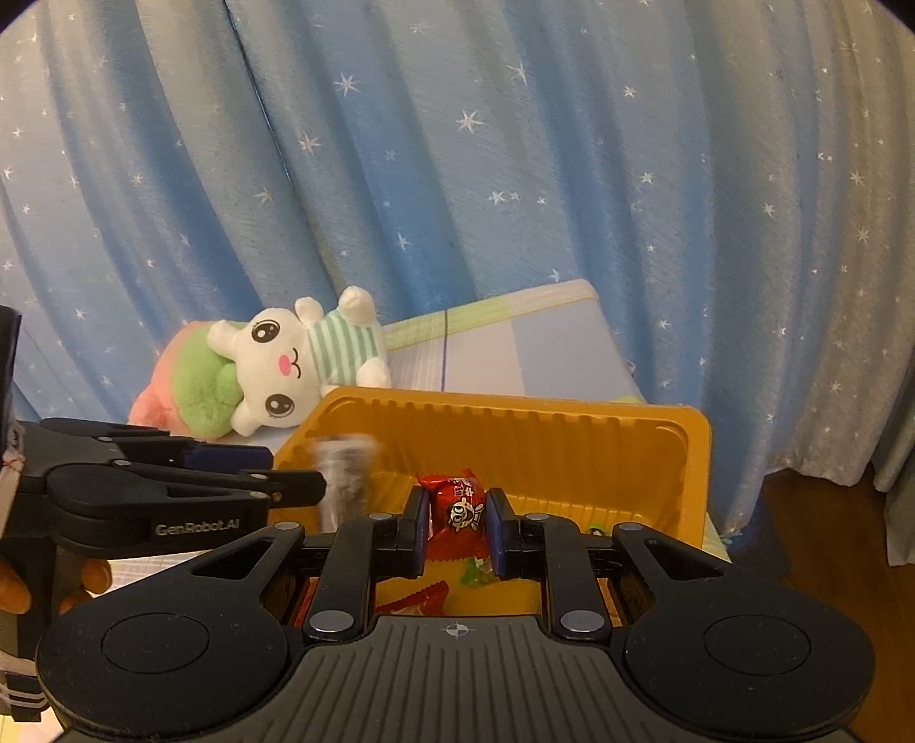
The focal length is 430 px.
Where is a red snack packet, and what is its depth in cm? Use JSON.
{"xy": [456, 530], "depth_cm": 13.4}
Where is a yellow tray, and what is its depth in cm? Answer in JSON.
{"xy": [605, 465], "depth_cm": 23.3}
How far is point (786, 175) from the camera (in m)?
0.37
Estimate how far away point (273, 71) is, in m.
0.38
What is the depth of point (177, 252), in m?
0.57
